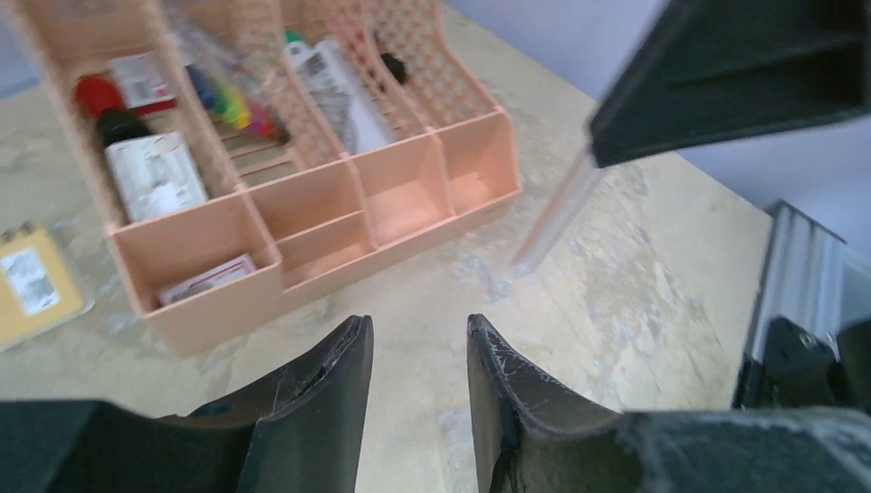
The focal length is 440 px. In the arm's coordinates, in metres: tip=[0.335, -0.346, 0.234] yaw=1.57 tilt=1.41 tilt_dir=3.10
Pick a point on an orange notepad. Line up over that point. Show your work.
Orange notepad: pixel (43, 300)
Where the gripper would land: (362, 440)
Gap right in the image ≈ -0.233 m
Gap up in the image ≈ 0.080 m
Image right, in the arm's axes = (cos(yaw), sin(yaw)) = (cos(1.57), sin(1.57)) = (0.001, 1.000)
Image up, in the arm's axes = (-sin(yaw), cos(yaw)) = (-1.000, 0.001)
Move = gap right * image right + gap up * image up = -0.233 * (0.001, 1.000) + 0.080 * (-1.000, 0.001) = (-0.080, -0.233) m
New position = tip + move = (0.335, -0.346) + (-0.080, -0.233) = (0.255, -0.579) m
Length of the move = sqrt((-0.080)^2 + (-0.233)^2) = 0.246 m
Lined up already (within 0.02 m)? 0.246 >= 0.02, so no
